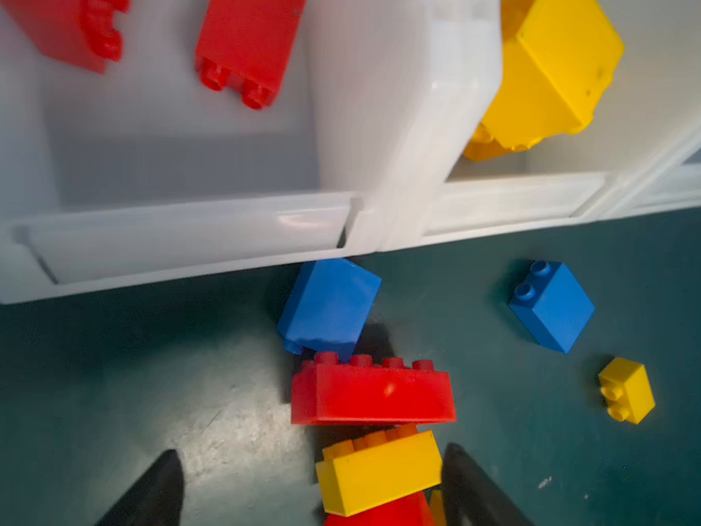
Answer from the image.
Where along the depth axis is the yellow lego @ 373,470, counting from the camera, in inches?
5.5in
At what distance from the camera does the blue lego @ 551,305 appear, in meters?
0.186m
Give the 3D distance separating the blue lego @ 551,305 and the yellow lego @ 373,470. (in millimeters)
127mm
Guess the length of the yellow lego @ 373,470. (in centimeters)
5.3cm
